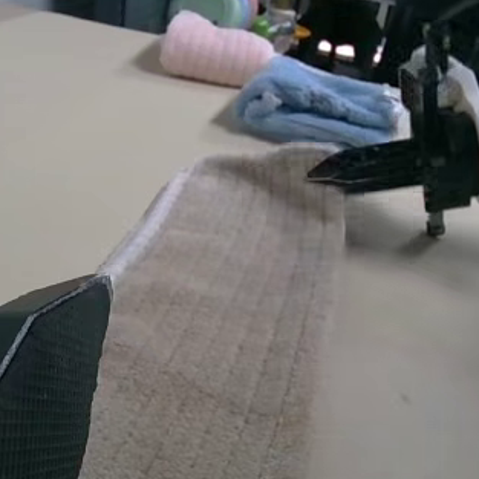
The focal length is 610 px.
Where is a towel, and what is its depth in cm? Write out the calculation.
Location: (291, 101)
Edge pixels: (245, 88), (394, 132)
Size in pixels = √((394 - 245)² + (132 - 88)²) = 155 px
Real size ≈ 13.5 cm
Depth = focal length × real size / size in pixels = 610 × 13.5 / 155 = 53.1 cm
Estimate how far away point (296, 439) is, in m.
0.22
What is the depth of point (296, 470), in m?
0.21
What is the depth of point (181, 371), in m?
0.24
